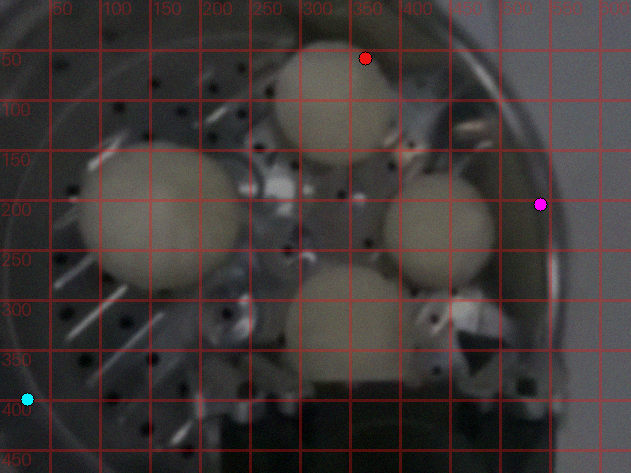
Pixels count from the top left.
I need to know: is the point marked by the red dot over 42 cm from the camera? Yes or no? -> No.
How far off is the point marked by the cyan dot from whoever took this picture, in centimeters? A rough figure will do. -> The camera is 20 cm from the point marked by the cyan dot.
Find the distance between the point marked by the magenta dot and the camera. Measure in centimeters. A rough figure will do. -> Roughly 24 cm from the viewpoint.
